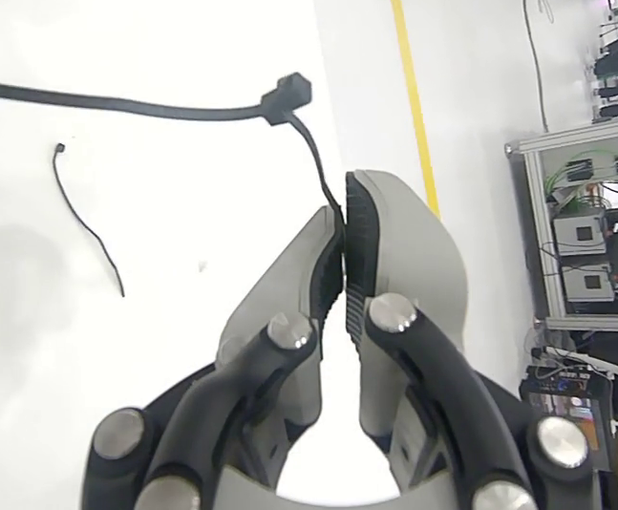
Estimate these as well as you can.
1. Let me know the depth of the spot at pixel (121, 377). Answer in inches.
11.2 in
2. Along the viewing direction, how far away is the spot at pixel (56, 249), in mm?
257 mm
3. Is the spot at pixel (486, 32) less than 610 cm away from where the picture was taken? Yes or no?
Yes
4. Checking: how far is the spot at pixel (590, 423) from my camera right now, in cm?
246.8 cm
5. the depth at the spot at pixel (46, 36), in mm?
251 mm
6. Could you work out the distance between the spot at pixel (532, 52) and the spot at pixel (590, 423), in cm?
286.7 cm
